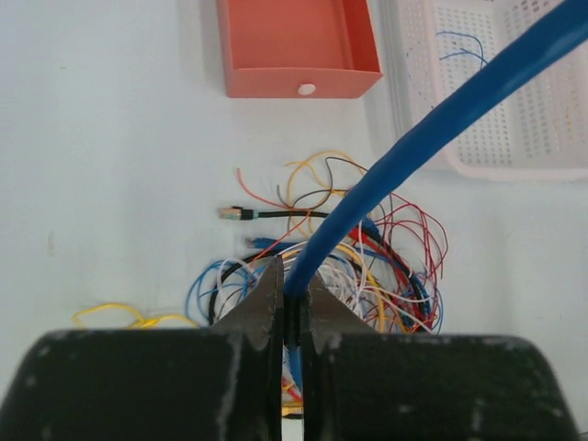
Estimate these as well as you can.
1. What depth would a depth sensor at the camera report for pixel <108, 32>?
Roughly 408 millimetres.
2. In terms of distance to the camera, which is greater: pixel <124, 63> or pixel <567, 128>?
Pixel <567, 128>.
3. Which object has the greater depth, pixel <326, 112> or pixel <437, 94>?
Pixel <326, 112>.
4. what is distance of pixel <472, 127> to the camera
Roughly 545 millimetres.
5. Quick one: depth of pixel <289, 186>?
Roughly 448 millimetres.
